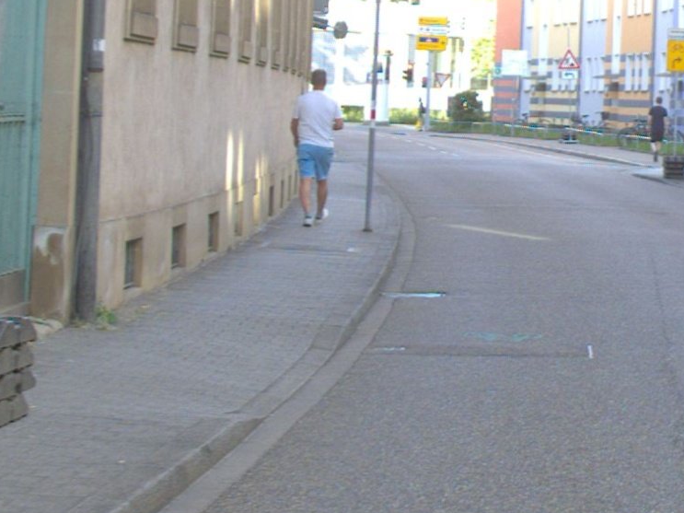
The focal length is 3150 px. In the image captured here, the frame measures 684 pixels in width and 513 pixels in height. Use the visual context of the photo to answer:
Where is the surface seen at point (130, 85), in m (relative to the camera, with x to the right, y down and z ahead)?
(-1.30, -1.05, 19.44)

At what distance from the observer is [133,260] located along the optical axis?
19669 millimetres

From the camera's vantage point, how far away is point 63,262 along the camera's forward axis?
19.0 m

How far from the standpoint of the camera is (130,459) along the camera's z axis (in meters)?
12.6

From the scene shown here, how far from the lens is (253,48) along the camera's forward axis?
27.2m

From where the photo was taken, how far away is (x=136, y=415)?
14087 mm

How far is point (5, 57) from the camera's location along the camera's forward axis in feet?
53.2

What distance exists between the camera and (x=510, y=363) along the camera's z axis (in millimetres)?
18325

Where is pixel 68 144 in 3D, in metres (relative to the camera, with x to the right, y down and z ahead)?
(-1.64, -0.67, 18.97)

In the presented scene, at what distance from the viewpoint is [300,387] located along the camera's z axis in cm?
1664

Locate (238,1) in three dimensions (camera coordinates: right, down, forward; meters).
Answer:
(-0.84, -2.07, 25.77)

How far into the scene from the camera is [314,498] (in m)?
12.2
